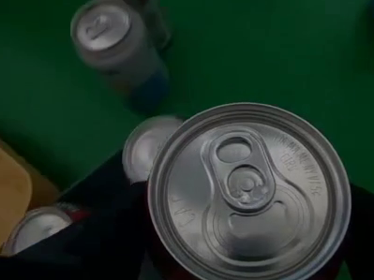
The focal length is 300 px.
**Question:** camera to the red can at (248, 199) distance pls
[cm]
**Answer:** 8.5 centimeters

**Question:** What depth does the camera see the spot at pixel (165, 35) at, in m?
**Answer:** 0.369 meters

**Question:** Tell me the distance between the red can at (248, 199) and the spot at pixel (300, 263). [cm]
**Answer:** 2.1 centimeters

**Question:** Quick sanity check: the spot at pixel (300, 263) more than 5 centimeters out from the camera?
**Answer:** Yes

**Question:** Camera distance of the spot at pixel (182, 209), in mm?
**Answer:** 89 millimeters

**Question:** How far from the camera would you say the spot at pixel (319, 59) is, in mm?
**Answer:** 354 millimeters

